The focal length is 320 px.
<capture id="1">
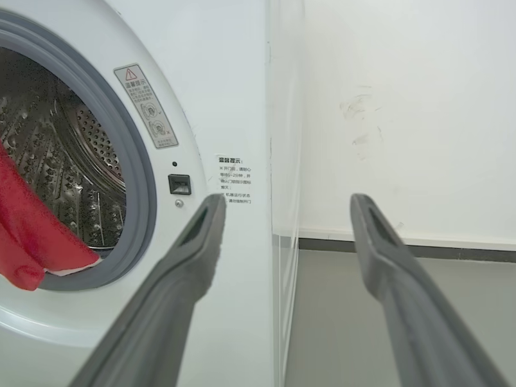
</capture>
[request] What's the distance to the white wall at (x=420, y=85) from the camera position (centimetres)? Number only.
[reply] 77.5
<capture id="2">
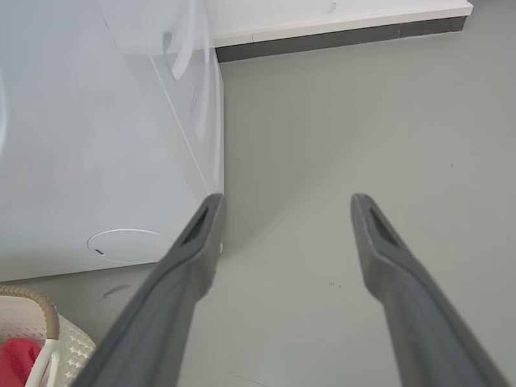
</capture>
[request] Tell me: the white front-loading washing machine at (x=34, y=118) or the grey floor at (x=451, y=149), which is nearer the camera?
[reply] white front-loading washing machine
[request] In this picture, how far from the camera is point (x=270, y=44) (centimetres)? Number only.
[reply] 85.5
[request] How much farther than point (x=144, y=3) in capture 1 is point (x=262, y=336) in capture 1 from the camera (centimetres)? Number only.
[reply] 13.7
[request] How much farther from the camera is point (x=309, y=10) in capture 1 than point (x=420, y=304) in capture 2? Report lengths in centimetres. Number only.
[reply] 68.5
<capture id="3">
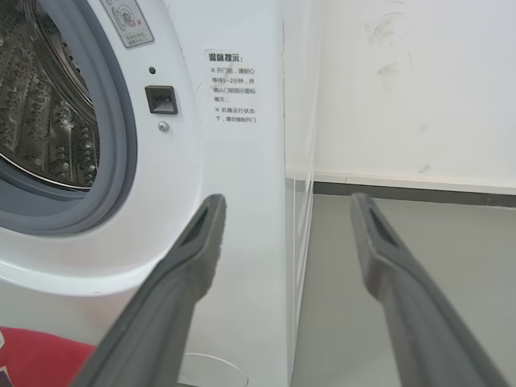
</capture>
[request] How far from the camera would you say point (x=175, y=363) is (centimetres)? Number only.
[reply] 7.3
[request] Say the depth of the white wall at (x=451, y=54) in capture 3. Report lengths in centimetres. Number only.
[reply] 68.2
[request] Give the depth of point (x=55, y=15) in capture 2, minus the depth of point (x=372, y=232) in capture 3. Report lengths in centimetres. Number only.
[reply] 11.4
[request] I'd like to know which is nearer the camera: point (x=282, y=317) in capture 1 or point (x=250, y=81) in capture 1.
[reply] point (x=250, y=81) in capture 1
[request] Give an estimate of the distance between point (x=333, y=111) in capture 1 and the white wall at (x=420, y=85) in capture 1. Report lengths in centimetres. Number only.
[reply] 22.8
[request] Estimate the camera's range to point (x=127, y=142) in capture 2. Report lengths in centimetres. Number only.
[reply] 30.0
